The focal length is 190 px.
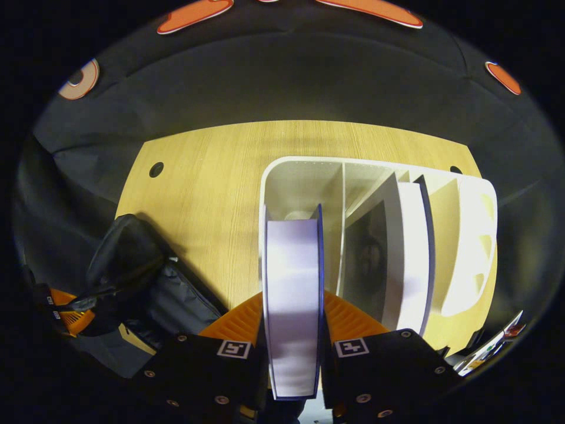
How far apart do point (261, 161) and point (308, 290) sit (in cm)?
35.7

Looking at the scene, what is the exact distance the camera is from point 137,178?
0.45 metres

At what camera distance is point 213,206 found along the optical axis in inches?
15.11

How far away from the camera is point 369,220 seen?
17.5cm

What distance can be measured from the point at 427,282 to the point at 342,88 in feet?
1.17

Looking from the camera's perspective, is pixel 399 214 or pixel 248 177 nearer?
pixel 399 214

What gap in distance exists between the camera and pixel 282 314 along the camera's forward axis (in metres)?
0.10

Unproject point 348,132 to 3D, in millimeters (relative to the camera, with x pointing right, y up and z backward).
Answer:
(163, 225, -411)

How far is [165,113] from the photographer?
1.110 ft

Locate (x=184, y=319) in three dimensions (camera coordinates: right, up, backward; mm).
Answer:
(-198, -239, -279)

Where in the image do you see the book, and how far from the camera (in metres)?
(291,306), 0.099 metres

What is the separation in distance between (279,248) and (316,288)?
0.04 m

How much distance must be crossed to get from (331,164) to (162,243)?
0.36m

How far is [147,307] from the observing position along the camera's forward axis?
0.28m

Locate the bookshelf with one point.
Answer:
(475, 235)

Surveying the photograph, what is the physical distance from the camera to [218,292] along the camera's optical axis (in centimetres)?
32.7

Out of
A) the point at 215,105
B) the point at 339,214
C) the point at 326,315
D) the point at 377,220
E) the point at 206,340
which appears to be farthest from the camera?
the point at 215,105

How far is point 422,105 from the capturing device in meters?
0.24

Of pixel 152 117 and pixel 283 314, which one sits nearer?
pixel 283 314
